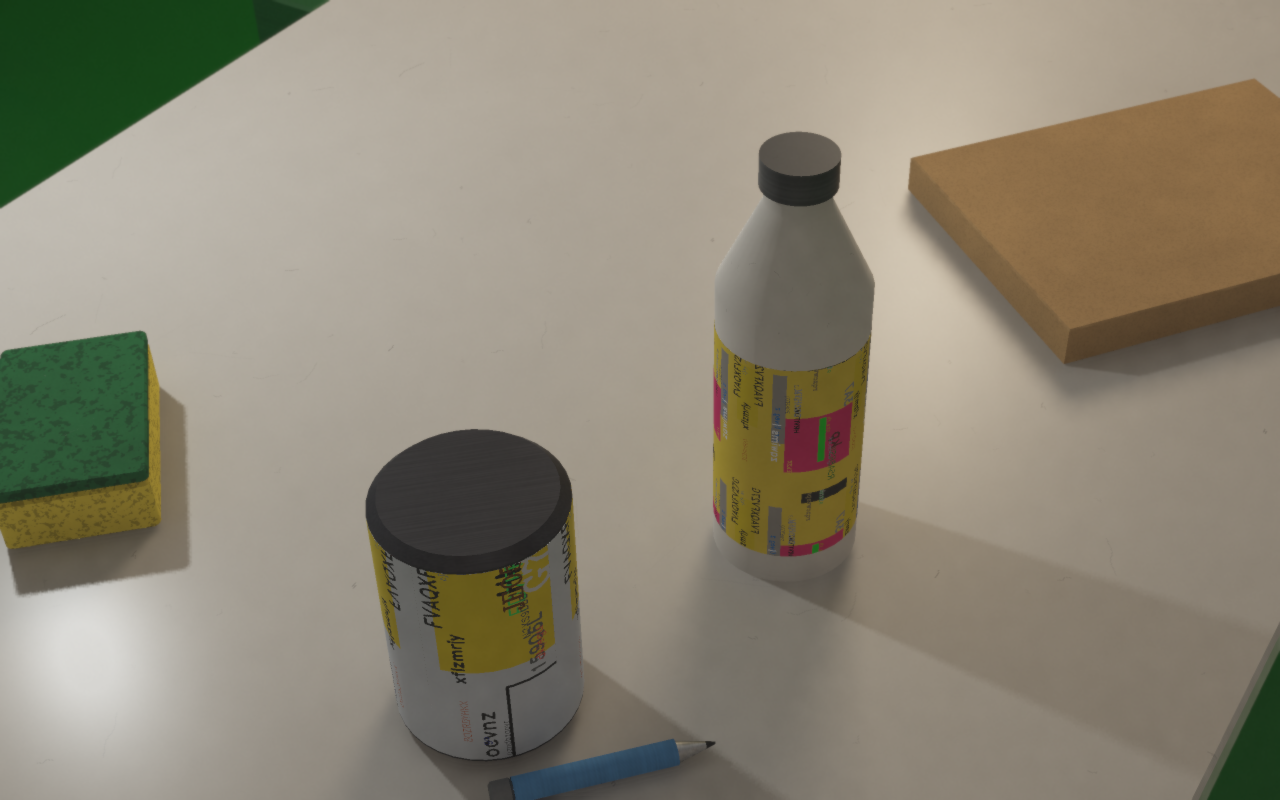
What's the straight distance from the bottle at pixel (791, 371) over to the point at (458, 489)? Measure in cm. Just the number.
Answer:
13.5
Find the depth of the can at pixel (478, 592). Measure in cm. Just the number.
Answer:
61.7
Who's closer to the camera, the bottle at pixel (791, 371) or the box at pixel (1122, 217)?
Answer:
bottle
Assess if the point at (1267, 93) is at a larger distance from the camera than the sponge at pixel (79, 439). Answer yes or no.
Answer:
yes
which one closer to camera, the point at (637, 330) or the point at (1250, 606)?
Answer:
point at (1250, 606)
